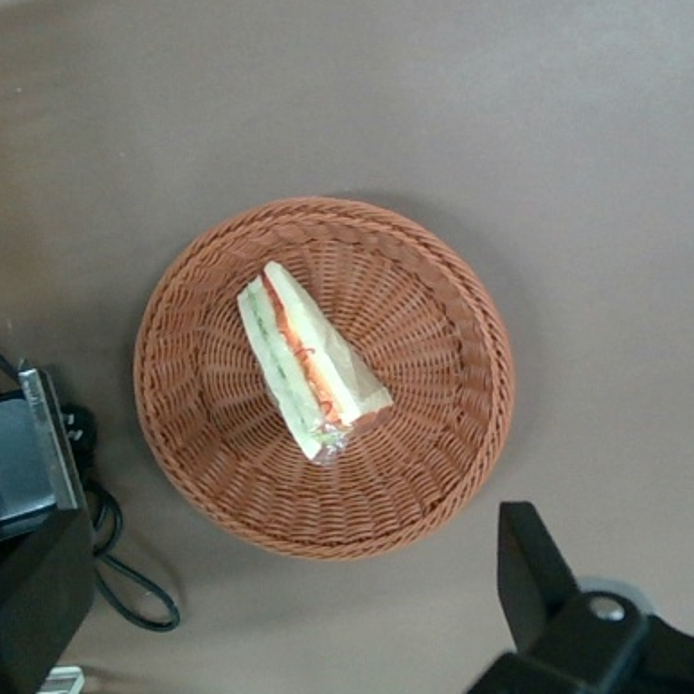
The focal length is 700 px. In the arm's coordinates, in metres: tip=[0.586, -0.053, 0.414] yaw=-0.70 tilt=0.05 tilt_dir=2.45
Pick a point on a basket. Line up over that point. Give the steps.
Basket: at (387, 283)
Going straight down, the gripper lands at: (392, 266)
Offset right in the image ≈ -0.004 m
Offset up in the image ≈ -0.014 m
Image right, in the arm's axes = (cos(yaw), sin(yaw)) = (cos(-0.70), sin(-0.70)) = (0.765, -0.644)
Image up, in the arm's axes = (-sin(yaw), cos(yaw)) = (0.644, 0.765)
Move = offset right × image right + offset up × image up = -0.004 × (0.765, -0.644) + (-0.014) × (0.644, 0.765) = (-0.012, -0.008) m
Goal = tip + move = (0.586, -0.053) + (-0.012, -0.008) = (0.574, -0.061) m
Distance to move = √((-0.012)² + (-0.008)²) = 0.014 m
Lined up before the move (within 0.02 m)? 0.014 < 0.02, so yes
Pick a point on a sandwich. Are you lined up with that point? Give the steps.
Sandwich: at (322, 387)
Going straight down, the gripper lands at: (392, 266)
Offset right in the image ≈ -0.045 m
Offset up in the image ≈ -0.069 m
Image right, in the arm's axes = (cos(yaw), sin(yaw)) = (cos(-0.70), sin(-0.70)) = (0.765, -0.644)
Image up, in the arm's axes = (-sin(yaw), cos(yaw)) = (0.644, 0.765)
Move = offset right × image right + offset up × image up = -0.045 × (0.765, -0.644) + (-0.069) × (0.644, 0.765) = (-0.079, -0.024) m
Goal = tip + move = (0.586, -0.053) + (-0.079, -0.024) = (0.507, -0.077) m
Distance to move = √((-0.079)² + (-0.024)²) = 0.083 m
Lined up (within 0.02 m)? 0.083 ≥ 0.02, so no
